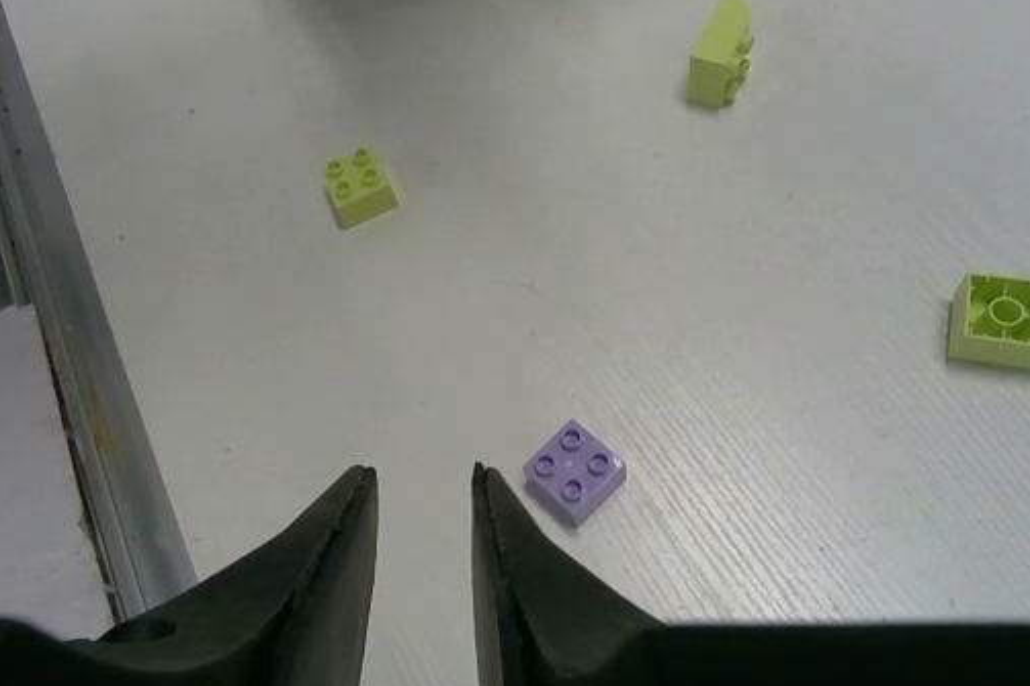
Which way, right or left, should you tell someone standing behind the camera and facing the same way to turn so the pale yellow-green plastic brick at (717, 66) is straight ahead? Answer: right
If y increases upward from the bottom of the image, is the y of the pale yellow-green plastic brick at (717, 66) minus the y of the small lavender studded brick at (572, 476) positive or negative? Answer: positive
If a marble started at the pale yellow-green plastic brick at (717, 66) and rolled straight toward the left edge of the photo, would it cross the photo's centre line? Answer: yes
